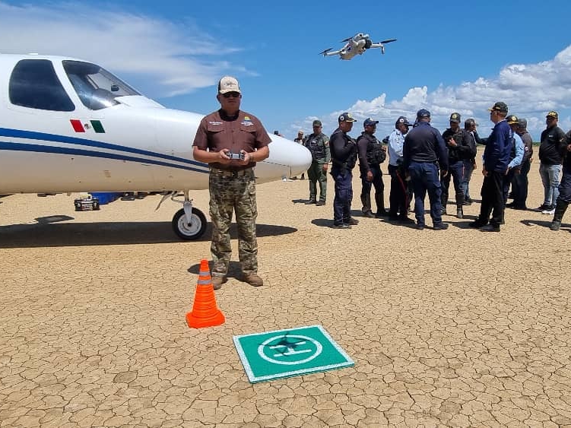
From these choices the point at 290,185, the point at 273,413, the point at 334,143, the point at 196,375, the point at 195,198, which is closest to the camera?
the point at 273,413

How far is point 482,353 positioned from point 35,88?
21.6 feet

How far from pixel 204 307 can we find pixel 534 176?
22.1m

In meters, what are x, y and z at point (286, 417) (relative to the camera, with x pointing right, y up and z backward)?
(0.01, -1.22, -2.66)

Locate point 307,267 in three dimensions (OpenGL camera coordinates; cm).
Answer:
(29, -71, -578)

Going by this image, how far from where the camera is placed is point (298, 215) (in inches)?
398

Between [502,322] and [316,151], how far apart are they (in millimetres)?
8099

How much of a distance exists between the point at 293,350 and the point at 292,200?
961 centimetres

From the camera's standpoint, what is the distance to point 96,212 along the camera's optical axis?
36.3 ft

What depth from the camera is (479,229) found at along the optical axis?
8014 millimetres

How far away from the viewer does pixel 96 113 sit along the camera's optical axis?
21.1 ft

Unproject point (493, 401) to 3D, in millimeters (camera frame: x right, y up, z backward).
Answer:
(1329, -1199, -2722)

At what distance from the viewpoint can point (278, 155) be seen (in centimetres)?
674

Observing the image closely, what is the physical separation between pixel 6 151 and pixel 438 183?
6.85 metres

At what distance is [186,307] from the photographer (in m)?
4.48

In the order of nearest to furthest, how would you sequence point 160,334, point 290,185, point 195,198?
point 160,334 < point 195,198 < point 290,185

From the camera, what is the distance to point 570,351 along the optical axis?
3312 mm

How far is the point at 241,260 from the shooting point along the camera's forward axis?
17.0 ft

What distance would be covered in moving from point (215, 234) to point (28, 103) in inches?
141

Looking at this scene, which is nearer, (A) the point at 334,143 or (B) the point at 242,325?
(B) the point at 242,325

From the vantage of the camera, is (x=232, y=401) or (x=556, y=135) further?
(x=556, y=135)

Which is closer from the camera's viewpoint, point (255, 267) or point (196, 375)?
point (196, 375)

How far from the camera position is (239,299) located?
4647 mm
